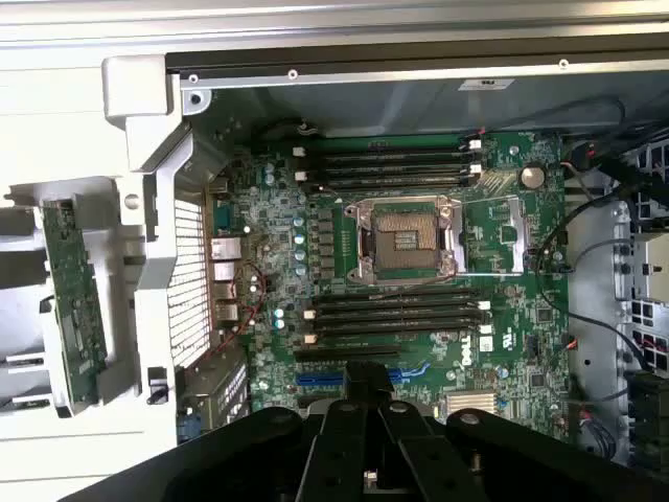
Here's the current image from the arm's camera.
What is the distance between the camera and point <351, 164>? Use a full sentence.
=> From the lens, point <351, 164> is about 0.355m away.
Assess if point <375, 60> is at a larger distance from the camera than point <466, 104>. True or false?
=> False.
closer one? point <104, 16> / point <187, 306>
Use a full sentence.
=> The nearer to the camera, of point <104, 16> and point <187, 306>, is point <187, 306>.
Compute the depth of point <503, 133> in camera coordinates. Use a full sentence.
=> The camera's distance to point <503, 133> comes out to 0.356m.
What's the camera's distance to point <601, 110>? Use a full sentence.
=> From where the picture was taken, point <601, 110> is about 0.297m away.
